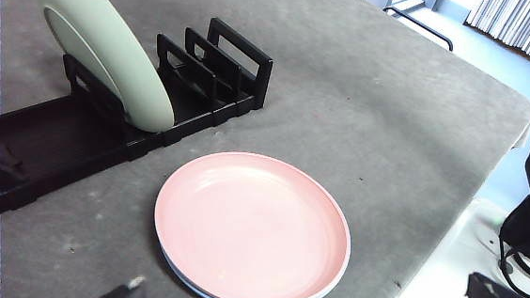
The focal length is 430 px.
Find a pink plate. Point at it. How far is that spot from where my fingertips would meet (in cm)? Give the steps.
Where the fingertips would meet: at (311, 288), depth ≈ 12.3 cm
Pink plate: at (249, 227), depth ≈ 46.5 cm
Forward = object depth − fingertip depth = 46.5 − 12.3 = 34.2 cm
Right of the fingertips ≈ -6.5 cm
Down from the fingertips ≈ 1.6 cm
Distance = √(forward² + right² + down²) = √(34.2² + (-6.5)² + 1.6²) = 34.8 cm
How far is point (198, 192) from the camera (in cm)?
47.1
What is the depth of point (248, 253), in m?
0.442
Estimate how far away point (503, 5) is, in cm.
330.7
